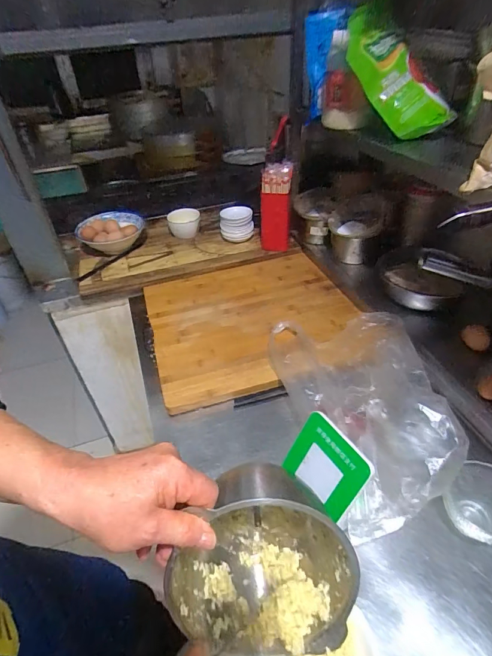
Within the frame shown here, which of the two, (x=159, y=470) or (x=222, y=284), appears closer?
(x=159, y=470)

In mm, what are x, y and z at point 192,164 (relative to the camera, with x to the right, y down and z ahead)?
(-308, -940, 2145)

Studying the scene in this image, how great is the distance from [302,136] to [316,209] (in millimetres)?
204

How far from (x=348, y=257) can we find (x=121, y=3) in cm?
76.3

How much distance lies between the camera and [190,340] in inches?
32.44

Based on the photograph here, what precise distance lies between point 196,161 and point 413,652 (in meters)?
2.189

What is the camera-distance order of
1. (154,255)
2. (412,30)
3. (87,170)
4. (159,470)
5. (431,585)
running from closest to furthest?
(159,470)
(431,585)
(412,30)
(154,255)
(87,170)

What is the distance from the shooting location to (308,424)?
523mm

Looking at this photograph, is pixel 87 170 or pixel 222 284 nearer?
pixel 222 284

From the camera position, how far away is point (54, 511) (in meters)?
0.292

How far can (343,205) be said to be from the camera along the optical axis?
3.336 feet

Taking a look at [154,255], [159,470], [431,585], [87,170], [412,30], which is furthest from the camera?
[87,170]

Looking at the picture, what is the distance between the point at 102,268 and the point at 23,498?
0.836 m

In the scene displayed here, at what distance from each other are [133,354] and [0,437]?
83.4 centimetres

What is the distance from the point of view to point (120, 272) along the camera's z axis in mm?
1047

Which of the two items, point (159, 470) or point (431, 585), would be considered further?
point (431, 585)

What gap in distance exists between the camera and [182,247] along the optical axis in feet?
3.631

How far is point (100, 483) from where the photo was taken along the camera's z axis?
296mm

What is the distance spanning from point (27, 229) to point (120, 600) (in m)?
0.911

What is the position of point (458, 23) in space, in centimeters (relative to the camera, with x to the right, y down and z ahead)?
(34.1, -48.9, 60.0)

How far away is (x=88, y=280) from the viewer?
3.337 ft

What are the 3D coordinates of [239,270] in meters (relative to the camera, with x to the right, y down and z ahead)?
(-0.019, -0.159, 1.026)

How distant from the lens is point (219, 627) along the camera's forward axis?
36.6cm
